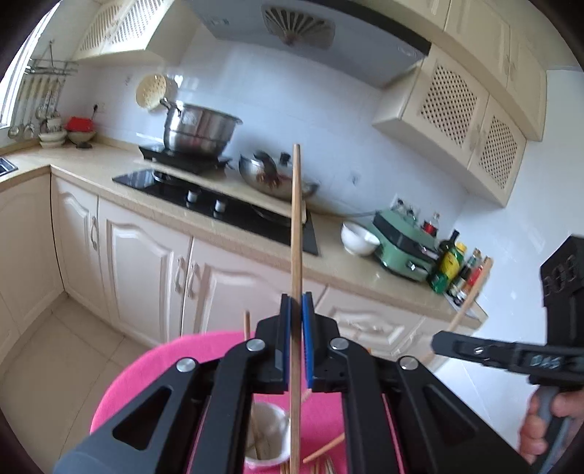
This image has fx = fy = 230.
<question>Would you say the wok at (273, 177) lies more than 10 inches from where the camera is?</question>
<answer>yes</answer>
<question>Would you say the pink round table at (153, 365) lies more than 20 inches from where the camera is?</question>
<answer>no</answer>
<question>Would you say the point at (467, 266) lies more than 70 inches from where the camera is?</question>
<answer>no</answer>
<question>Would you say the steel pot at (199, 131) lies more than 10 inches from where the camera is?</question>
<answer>yes</answer>
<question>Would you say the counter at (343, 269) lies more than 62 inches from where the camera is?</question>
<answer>no</answer>
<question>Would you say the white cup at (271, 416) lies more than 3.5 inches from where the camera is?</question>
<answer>yes</answer>
